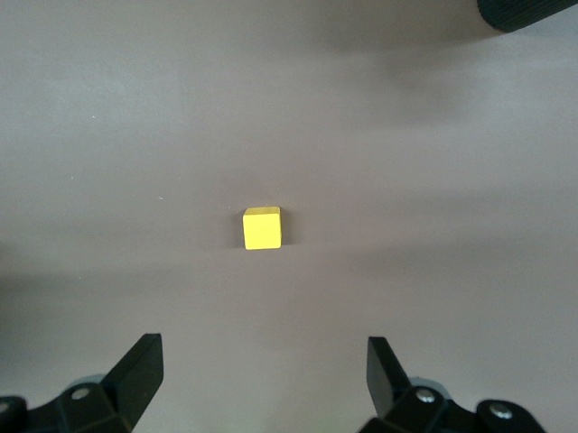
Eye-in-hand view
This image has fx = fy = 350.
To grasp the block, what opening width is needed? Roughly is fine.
0.05 m
